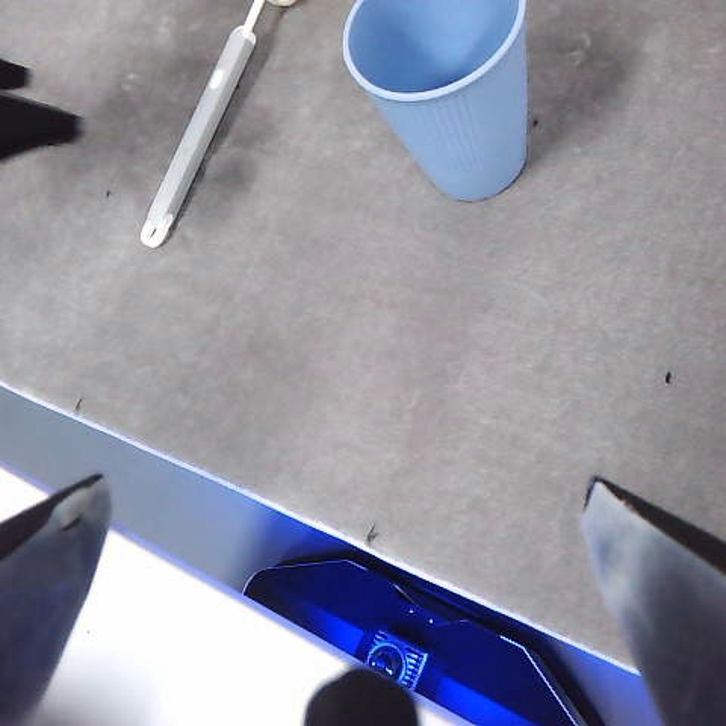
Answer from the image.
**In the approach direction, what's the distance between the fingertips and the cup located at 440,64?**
28.7 cm from the fingertips.

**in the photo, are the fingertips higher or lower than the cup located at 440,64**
In the photo, the fingertips appear lower than the cup located at 440,64.

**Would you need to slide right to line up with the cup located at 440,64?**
yes

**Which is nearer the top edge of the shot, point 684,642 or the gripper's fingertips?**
The gripper's fingertips are closer to the top edge than point 684,642.

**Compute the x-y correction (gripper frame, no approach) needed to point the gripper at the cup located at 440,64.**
You'd move 4.9 cm right and 8.8 cm up.

